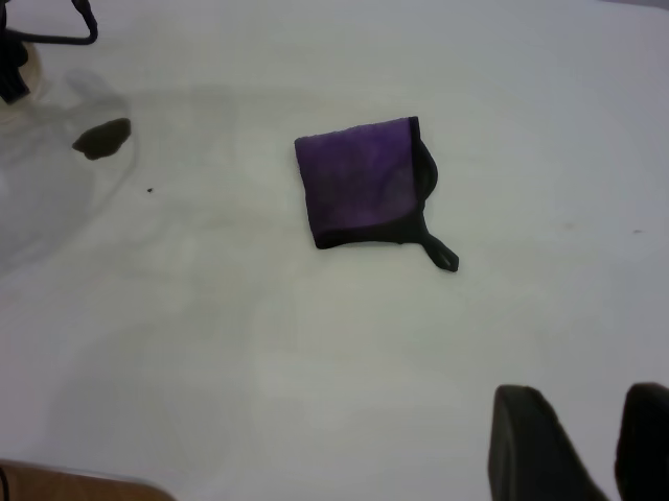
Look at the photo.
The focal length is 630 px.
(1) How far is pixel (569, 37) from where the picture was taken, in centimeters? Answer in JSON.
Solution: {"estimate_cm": 67.5}
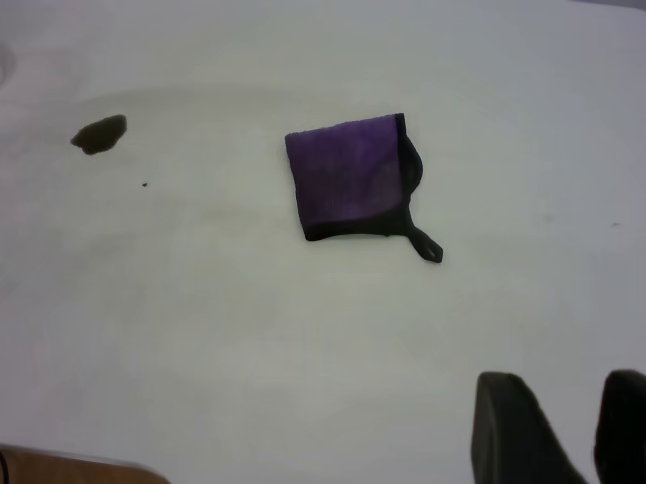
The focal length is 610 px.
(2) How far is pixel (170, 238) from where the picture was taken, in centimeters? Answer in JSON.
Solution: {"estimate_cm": 54.4}
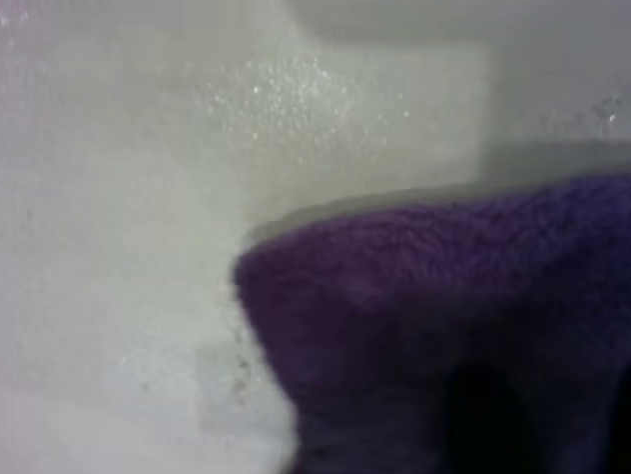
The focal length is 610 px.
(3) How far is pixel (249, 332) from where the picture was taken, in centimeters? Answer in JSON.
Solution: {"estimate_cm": 13.1}
